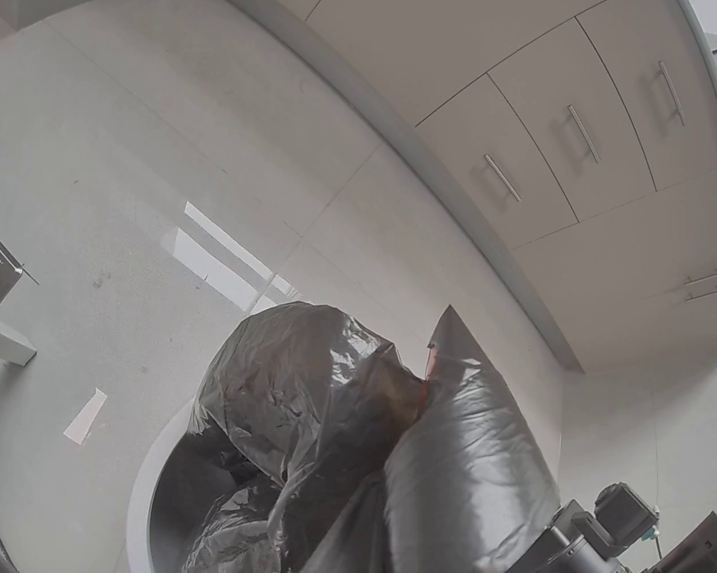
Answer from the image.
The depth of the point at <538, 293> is 35.2 inches.
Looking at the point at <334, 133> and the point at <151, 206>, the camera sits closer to the point at <151, 206>.
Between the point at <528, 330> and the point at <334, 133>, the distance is 37.8 inches.
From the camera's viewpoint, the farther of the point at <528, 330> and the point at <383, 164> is the point at <528, 330>.
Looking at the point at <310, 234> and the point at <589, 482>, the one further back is the point at <589, 482>.
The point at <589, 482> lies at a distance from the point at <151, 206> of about 58.5 inches.
